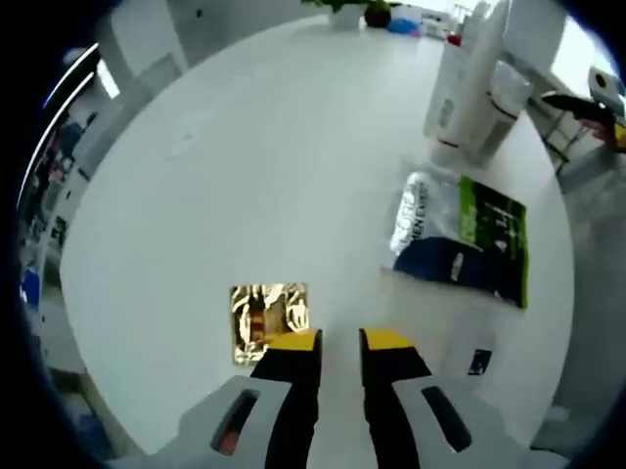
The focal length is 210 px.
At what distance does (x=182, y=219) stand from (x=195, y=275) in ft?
0.225

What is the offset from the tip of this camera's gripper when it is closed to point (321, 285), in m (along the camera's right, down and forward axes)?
(-0.006, -0.018, 0.024)

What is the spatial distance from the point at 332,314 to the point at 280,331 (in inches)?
1.58

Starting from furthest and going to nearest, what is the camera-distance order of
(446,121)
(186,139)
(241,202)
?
(186,139)
(241,202)
(446,121)

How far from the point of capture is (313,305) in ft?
0.469

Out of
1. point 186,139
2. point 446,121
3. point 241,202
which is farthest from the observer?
point 186,139

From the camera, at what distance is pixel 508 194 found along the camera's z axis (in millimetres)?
171

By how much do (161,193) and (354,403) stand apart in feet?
1.007

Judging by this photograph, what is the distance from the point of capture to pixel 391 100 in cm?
23.4

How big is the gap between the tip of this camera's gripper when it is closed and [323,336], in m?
0.020

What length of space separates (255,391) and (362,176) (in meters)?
0.177

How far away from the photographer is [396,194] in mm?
173

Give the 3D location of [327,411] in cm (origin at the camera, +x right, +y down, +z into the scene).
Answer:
(-0.4, 12.4, 11.2)

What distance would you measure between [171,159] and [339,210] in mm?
267

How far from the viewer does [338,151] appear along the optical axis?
0.195 m

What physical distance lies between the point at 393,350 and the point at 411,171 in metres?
0.158

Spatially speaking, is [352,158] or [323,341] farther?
[352,158]

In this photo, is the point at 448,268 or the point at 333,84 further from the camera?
the point at 333,84

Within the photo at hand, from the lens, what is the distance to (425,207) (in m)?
0.164

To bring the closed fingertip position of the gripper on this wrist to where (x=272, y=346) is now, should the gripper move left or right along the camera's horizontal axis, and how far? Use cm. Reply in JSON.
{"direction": "left", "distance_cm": 2.8}

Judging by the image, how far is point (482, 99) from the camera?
9.9cm

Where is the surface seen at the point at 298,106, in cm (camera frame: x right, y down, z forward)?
(-4.6, -17.8, 23.3)

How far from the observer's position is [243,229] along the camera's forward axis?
168 mm

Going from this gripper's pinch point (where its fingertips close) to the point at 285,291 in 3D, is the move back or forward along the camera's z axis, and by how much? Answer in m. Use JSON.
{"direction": "forward", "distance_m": 0.023}

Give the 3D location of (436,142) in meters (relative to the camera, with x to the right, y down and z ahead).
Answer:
(0.100, -0.095, 0.167)

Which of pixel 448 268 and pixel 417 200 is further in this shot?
pixel 417 200

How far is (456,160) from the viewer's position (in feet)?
0.596
